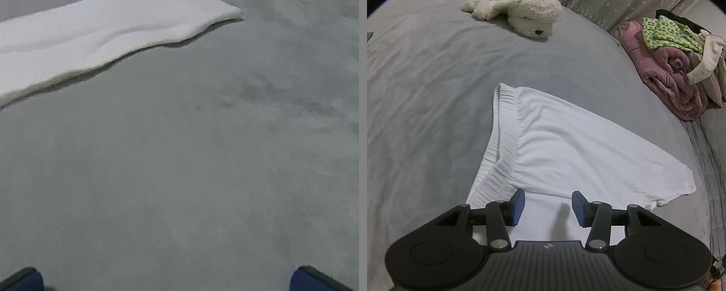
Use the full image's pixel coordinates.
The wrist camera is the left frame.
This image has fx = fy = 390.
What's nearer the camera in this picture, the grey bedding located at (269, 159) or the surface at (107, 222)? That's the surface at (107, 222).
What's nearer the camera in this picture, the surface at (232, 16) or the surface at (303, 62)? That's the surface at (303, 62).
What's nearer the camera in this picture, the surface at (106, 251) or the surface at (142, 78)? That's the surface at (106, 251).
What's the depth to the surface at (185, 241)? I'd say 6 inches.
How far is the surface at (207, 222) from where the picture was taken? The camera is 7 inches from the surface at (207, 222).
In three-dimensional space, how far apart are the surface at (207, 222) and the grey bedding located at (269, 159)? Straight line: 2 inches.
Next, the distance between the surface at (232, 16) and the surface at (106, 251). It comes to 9 inches.
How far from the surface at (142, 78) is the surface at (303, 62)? Straight line: 5 inches.
